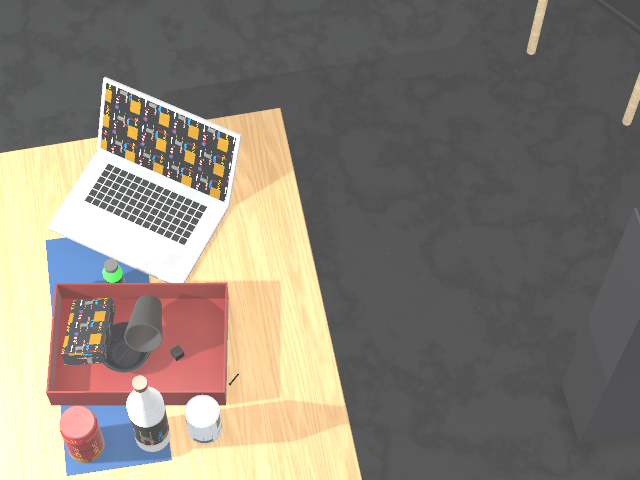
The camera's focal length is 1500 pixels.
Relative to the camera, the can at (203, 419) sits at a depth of three hundred thirteen centimetres.
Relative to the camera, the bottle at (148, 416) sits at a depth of three hundred three centimetres.
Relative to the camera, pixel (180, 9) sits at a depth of four hundred seventy-seven centimetres.
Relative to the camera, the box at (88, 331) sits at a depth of three hundred twenty-three centimetres.
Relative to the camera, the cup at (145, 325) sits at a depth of three hundred twenty-nine centimetres.
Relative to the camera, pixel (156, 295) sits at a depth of three hundred thirty-six centimetres.
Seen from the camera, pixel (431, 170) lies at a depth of four hundred fifty-one centimetres.
